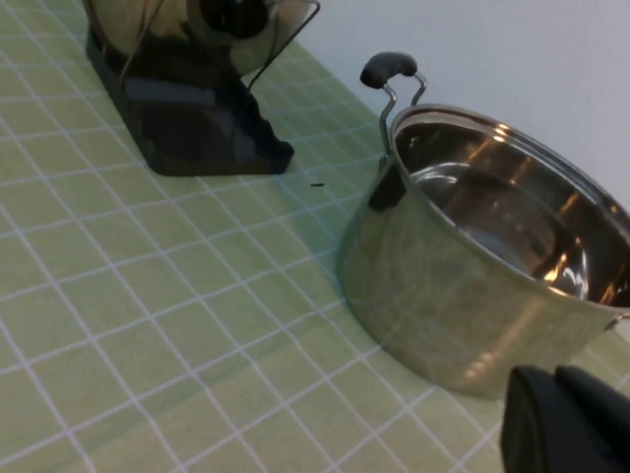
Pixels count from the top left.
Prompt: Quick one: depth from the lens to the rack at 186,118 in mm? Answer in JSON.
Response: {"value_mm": 584}

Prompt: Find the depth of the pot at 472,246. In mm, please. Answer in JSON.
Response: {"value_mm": 387}

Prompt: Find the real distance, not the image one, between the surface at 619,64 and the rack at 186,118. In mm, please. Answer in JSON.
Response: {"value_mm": 415}

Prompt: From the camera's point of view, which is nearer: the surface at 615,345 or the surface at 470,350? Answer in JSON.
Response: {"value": "surface at 470,350"}

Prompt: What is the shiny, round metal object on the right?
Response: A cooking pot

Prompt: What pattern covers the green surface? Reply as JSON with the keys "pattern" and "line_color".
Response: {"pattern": "grid", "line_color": "white"}

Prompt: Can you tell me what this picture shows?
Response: A shiny metal pot without its lid on sits on a green surface with a grid of pale lines, near a black stand holding a glass lid.

